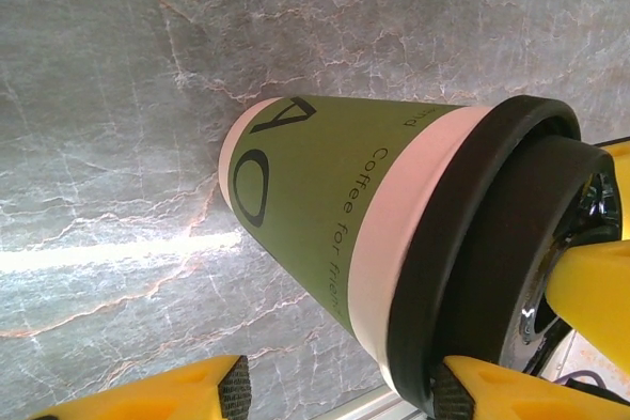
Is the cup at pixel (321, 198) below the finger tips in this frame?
no
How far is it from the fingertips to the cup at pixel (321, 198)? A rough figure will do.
4 centimetres
